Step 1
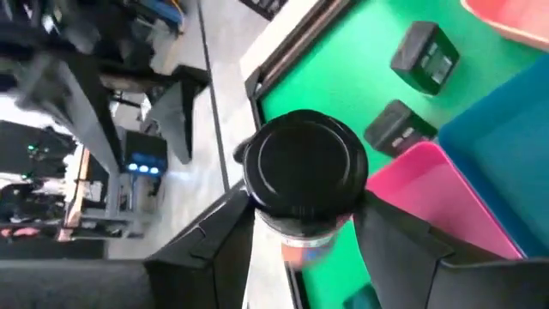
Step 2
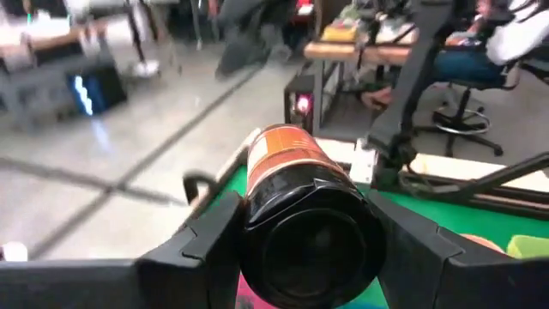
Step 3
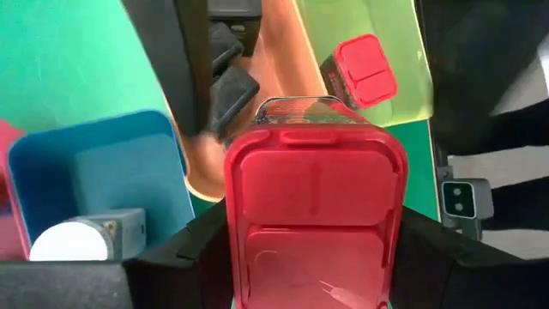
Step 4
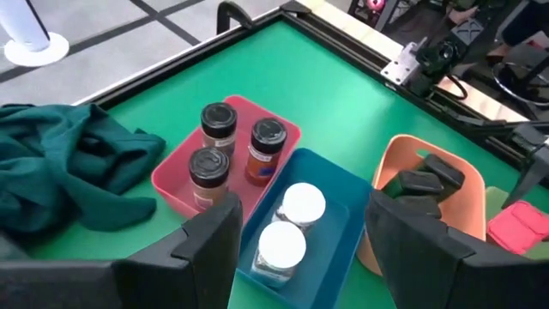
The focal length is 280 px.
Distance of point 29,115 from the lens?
That's 1 ft.

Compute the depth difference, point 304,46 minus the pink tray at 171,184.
The gap is 1 ft.

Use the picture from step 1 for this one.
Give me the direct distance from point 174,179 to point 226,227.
Approximately 11 ft.

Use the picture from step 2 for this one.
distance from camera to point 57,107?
11 ft or so.

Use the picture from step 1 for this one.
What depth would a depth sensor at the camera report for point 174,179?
Maybe 11 ft.

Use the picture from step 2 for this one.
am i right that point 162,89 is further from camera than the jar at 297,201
Yes

